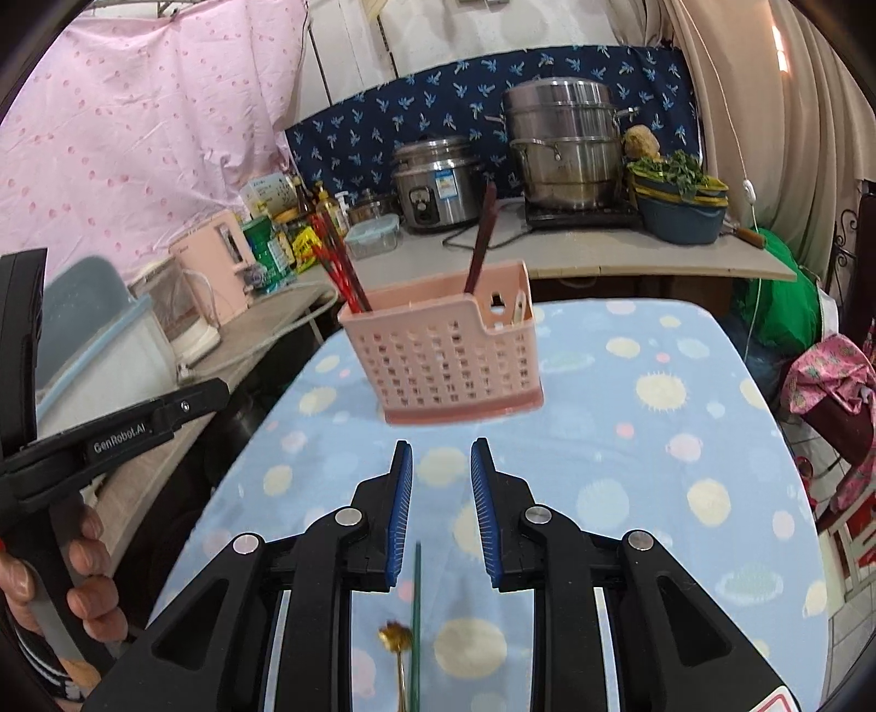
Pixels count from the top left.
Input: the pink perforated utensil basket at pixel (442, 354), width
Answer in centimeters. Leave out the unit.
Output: 18
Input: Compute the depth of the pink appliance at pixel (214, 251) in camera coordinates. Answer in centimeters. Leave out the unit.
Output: 61
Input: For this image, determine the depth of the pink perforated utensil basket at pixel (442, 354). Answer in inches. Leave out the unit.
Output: 13
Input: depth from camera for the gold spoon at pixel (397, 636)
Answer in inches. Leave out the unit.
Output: 8
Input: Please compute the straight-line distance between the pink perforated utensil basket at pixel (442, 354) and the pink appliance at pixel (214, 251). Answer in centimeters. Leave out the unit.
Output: 64
